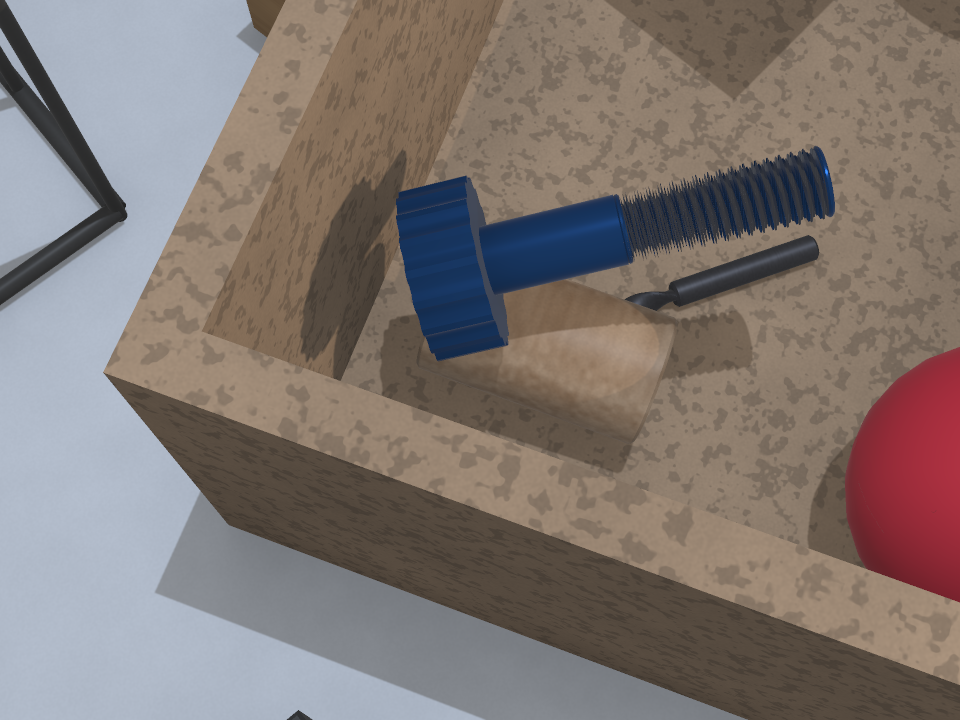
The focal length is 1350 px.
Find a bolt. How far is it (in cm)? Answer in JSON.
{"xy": [577, 239], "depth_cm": 28.7}
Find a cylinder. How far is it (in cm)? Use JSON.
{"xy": [572, 358], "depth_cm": 31.6}
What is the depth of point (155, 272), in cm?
23.6
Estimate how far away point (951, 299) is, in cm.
36.0
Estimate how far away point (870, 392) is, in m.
0.35
